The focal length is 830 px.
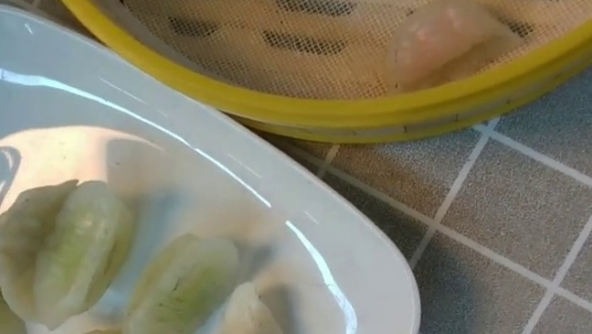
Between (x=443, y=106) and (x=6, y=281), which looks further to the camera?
(x=6, y=281)

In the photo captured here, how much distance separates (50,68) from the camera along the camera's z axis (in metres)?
0.350

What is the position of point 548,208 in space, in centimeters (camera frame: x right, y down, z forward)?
(9.5, 1.6, 32.3)

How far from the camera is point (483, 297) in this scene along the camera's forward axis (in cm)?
32.4

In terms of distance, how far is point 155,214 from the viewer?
34.2cm

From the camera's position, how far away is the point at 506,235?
0.324 m

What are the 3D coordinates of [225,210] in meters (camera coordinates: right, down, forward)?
(-0.029, 0.018, 0.336)

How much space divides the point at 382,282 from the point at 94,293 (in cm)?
11.5

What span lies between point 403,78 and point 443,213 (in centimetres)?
6.0

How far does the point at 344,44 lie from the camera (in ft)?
1.041

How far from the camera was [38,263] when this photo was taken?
0.329 metres

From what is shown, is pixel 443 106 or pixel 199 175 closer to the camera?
pixel 443 106

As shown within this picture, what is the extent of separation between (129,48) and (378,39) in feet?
0.303

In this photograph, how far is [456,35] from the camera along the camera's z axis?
0.978ft

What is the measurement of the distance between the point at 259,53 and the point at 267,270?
0.085 m

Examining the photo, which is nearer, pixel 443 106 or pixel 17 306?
pixel 443 106

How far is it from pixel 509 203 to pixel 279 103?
0.108 metres

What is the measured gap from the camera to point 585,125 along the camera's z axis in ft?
1.059

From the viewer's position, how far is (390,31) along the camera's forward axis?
311 millimetres

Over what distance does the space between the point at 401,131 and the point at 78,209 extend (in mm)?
130

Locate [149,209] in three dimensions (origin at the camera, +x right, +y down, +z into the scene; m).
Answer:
(-0.061, 0.017, 0.343)
